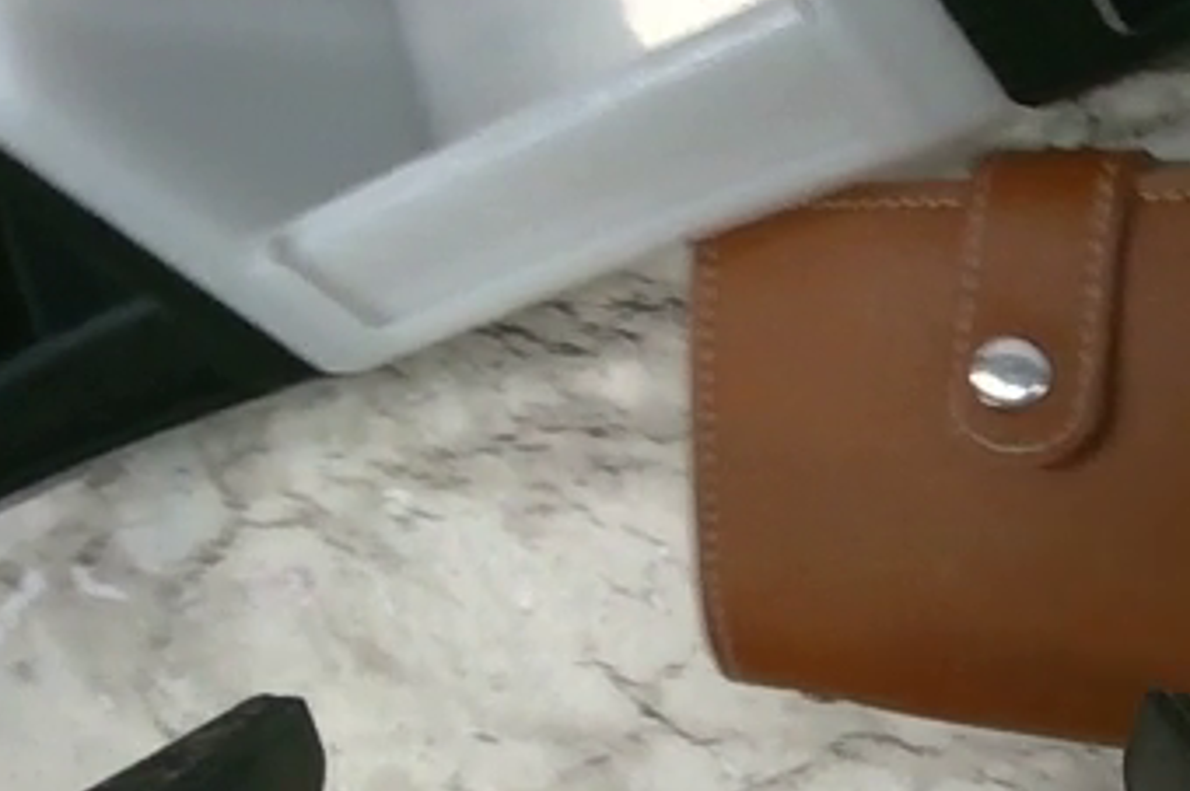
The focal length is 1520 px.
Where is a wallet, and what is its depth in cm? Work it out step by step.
Location: (1086, 376)
Opposite edges: (1046, 733), (1105, 152)
Size in the image = √((1105 − 1046)² + (733 − 152)²) = 584 px
Actual size ≈ 7.8 cm
Depth = focal length × actual size ÷ size in the image = 1520 × 7.8 ÷ 584 = 20.3 cm
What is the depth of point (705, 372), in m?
0.220
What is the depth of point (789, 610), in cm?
22.2
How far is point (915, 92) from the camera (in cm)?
17.9
